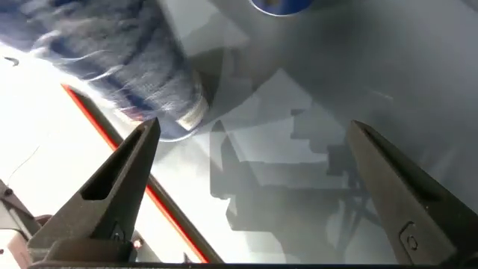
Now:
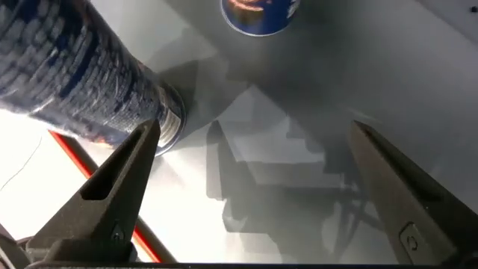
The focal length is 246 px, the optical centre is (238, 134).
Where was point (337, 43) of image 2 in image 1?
[356, 25]
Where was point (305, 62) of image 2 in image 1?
[323, 43]
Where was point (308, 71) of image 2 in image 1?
[326, 51]
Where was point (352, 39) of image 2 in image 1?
[370, 22]
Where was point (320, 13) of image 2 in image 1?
out of view
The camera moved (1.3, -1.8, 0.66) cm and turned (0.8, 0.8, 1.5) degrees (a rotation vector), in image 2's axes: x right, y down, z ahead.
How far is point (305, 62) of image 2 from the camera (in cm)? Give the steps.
In image 1: (323, 43)
Lens distortion: small
With the camera's turn undone = (323, 43) rotated by (-0.8, -0.8, -1.5) degrees = (316, 45)
Shift in y = 45 − 62 = -17 px
Pixels from centre = 45 − 134 = -89 px
Depth = (focal length × move down − pixels from centre × move ahead) / shift = (246 × (-1.8) − (-89) × 0.66) / (-17) = (-442.8 − (-58.74)) / (-17) = -384.06 / (-17) = 22.6 cm
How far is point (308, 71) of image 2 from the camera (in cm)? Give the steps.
In image 1: (326, 51)
Lens distortion: small
With the camera's turn undone = (326, 51) rotated by (-0.8, -0.8, -1.5) degrees = (320, 53)
Shift in y = 53 − 71 = -18 px
Pixels from centre = 53 − 134 = -81 px
Depth = (focal length × move down − pixels from centre × move ahead) / shift = (246 × (-1.8) − (-81) × 0.66) / (-18) = (-442.8 − (-53.46)) / (-18) = -389.34 / (-18) = 21.6 cm
